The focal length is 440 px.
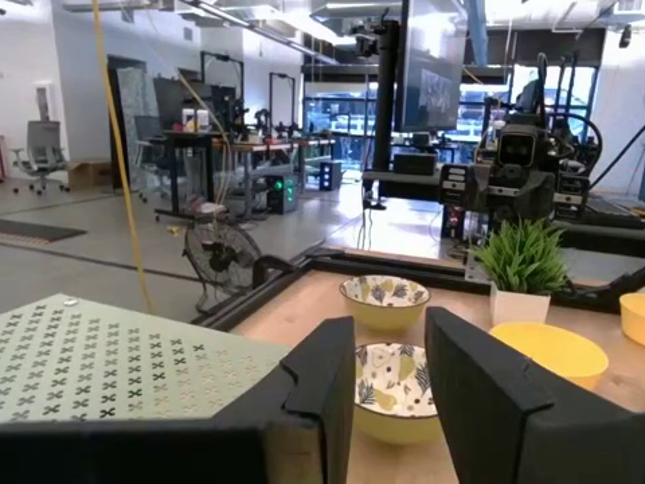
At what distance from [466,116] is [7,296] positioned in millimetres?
3933

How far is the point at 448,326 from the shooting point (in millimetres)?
90

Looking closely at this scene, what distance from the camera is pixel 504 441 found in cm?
6.2

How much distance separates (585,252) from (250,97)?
4571mm

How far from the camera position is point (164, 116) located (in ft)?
14.073

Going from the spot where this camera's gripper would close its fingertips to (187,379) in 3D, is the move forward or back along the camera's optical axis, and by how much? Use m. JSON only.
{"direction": "forward", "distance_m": 0.117}

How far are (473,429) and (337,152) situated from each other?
507.9 cm

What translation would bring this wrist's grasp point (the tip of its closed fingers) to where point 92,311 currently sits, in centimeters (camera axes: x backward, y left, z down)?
(-19.1, 17.1, 2.7)

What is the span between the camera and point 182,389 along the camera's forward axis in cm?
21.6

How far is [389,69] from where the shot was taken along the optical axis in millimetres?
1074

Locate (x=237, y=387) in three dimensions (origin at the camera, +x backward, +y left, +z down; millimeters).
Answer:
(-220, 43, 73)

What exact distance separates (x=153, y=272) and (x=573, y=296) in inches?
116.26

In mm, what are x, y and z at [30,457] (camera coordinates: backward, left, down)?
(-37, 24, 18)

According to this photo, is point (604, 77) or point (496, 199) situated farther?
point (604, 77)

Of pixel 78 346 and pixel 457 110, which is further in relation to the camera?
pixel 457 110

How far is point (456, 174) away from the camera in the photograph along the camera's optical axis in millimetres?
584

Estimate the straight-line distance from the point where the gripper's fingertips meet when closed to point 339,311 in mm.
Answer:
540

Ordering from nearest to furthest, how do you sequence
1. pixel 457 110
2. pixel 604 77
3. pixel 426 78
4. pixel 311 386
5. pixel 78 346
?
1. pixel 311 386
2. pixel 78 346
3. pixel 426 78
4. pixel 457 110
5. pixel 604 77

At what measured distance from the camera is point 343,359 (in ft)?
0.254

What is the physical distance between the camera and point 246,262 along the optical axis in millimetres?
2585

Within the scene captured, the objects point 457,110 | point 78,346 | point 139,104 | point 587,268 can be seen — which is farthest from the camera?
point 139,104

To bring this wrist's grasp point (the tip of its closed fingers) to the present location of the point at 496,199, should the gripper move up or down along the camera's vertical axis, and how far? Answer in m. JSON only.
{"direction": "up", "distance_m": 0.075}

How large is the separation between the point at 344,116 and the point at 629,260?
4155mm

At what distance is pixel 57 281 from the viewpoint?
2.906m

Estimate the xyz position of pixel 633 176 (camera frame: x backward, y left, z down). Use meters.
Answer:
(-4.040, -3.019, -0.633)

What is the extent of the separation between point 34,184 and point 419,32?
218.32 inches
